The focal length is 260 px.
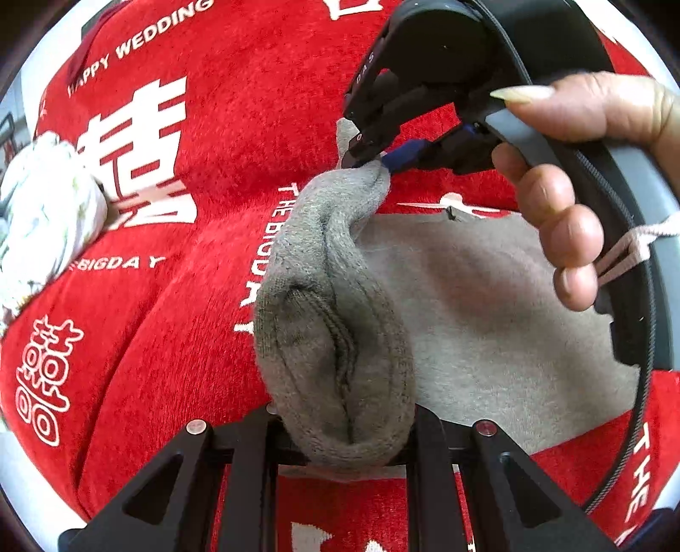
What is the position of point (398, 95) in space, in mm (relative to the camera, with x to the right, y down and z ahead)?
(27, -95, 101)

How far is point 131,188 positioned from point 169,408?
1.431ft

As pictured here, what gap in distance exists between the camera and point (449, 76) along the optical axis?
0.248 feet

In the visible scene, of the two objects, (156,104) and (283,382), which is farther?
(156,104)

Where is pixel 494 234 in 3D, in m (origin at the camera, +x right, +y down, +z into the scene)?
(0.181, -0.067, 0.270)

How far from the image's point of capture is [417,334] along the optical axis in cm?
17.4

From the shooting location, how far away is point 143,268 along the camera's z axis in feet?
0.955

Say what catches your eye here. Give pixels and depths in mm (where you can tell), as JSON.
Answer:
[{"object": "red blanket", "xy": [178, 352], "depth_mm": 187}, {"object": "grey knitted garment", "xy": [386, 347]}]

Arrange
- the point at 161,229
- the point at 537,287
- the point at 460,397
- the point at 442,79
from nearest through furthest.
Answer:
the point at 442,79, the point at 460,397, the point at 537,287, the point at 161,229

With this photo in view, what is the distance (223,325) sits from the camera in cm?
20.5

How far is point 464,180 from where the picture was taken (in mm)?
328

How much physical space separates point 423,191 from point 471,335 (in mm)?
264

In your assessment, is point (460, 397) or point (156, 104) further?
point (156, 104)

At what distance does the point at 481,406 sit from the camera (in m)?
0.140

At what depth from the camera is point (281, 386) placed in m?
0.080

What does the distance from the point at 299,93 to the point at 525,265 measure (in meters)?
0.341

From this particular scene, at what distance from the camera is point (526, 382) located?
14.7 centimetres

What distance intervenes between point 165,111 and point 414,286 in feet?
1.575
